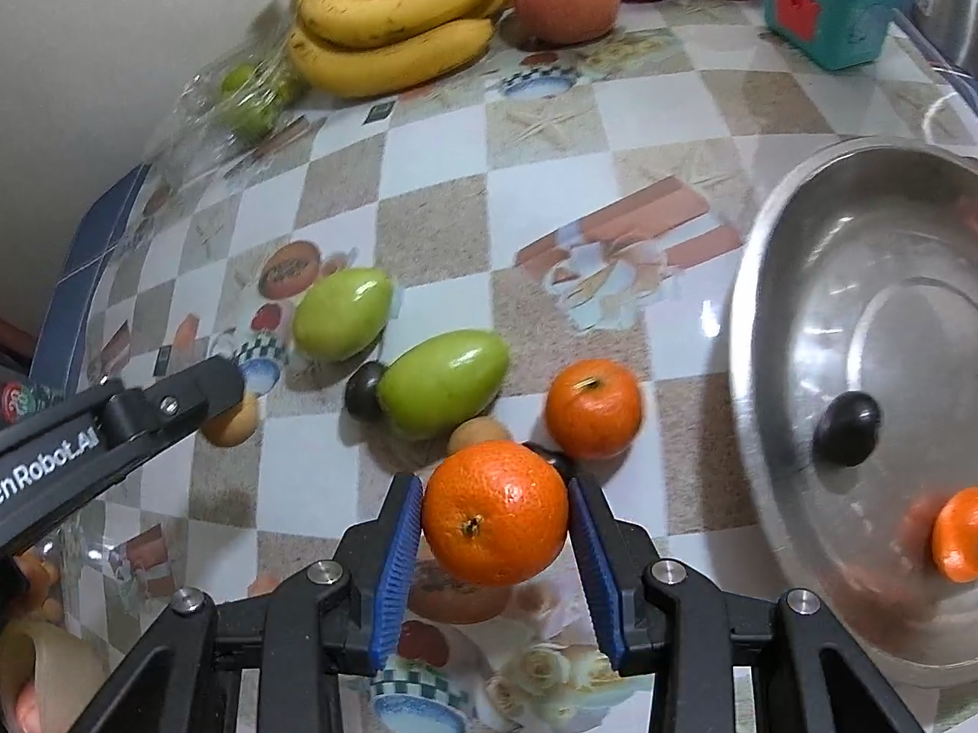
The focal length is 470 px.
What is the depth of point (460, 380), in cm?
17.3
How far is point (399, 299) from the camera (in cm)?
22.9
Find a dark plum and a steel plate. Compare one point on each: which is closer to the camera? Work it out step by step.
Dark plum: at (364, 389), depth ≈ 19.4 cm
Steel plate: at (871, 271), depth ≈ 15.6 cm
Compare the depths: 15.6 < 19.4
Closer to the camera: steel plate
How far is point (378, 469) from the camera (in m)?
0.204
